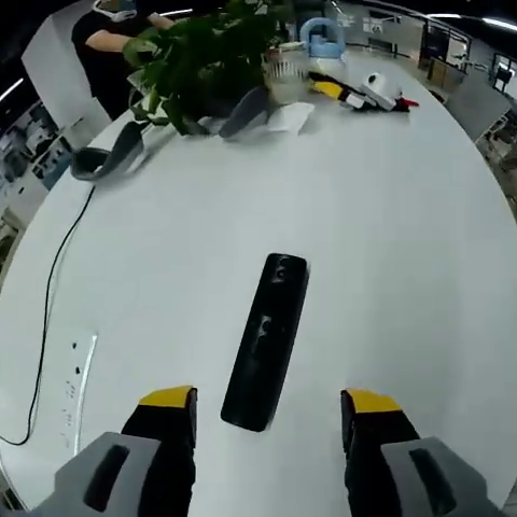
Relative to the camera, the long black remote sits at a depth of 176 mm.
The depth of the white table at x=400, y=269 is 198 mm.
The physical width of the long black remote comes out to 41 mm.
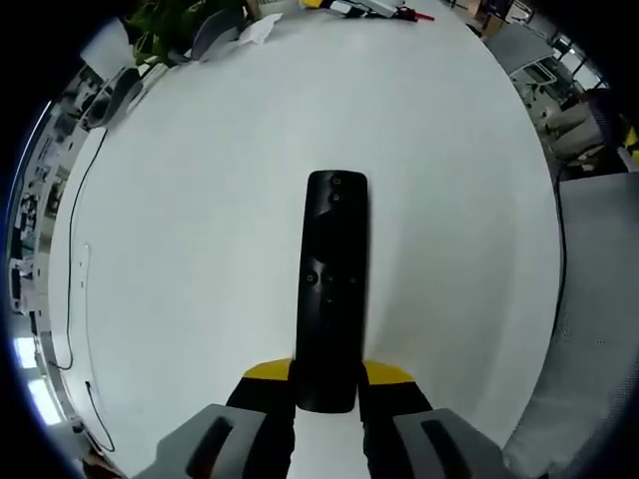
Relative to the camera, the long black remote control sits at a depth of 110 mm.
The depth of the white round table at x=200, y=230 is 139 mm.
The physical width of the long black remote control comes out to 36 mm.
